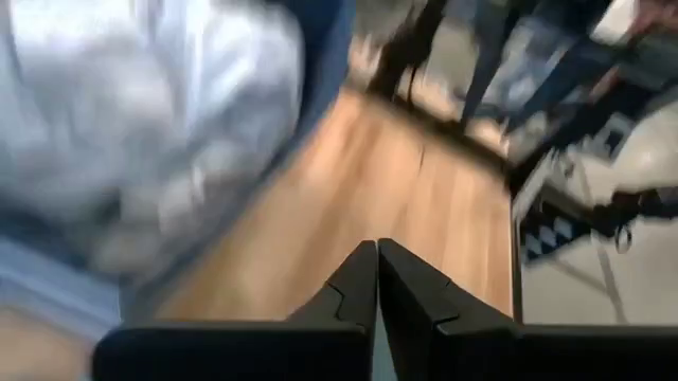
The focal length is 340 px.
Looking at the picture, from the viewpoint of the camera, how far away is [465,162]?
0.771 meters

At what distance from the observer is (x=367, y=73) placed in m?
0.794

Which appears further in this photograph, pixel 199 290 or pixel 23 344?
pixel 199 290

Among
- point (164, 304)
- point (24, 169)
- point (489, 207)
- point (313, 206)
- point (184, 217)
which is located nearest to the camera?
point (24, 169)

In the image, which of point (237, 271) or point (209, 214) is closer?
point (209, 214)

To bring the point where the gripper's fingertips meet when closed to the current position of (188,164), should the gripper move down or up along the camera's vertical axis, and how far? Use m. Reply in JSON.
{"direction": "up", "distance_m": 0.043}

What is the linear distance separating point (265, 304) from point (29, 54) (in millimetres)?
315

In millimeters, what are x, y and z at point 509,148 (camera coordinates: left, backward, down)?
(-419, -856, -113)

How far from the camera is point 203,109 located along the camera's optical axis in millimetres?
273

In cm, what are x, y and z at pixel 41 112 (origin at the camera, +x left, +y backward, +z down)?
(19.6, -22.2, -5.3)

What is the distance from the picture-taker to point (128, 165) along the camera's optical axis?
253 millimetres

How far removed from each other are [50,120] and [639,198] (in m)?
1.003

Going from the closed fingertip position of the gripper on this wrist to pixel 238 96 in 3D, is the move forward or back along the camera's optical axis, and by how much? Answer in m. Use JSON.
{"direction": "forward", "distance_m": 0.177}

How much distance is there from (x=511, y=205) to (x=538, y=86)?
54.2 centimetres

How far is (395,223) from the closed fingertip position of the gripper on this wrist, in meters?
0.472

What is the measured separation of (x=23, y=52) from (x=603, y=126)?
839 millimetres

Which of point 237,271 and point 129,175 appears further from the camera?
point 237,271

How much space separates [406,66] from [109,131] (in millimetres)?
579

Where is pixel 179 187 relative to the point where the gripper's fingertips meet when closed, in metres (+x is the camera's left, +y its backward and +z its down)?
(0.142, -0.168, -0.024)

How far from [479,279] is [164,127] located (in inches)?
20.71

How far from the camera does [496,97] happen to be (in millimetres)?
280

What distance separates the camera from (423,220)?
23.91 inches

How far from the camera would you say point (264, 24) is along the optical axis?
304 millimetres

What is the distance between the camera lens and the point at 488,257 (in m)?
0.621

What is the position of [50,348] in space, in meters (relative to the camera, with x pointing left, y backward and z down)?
(0.264, -0.308, 0.141)

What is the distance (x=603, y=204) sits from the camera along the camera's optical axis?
0.842 m

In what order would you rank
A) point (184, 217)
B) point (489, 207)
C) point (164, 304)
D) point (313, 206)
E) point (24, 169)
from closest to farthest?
point (24, 169)
point (184, 217)
point (164, 304)
point (313, 206)
point (489, 207)
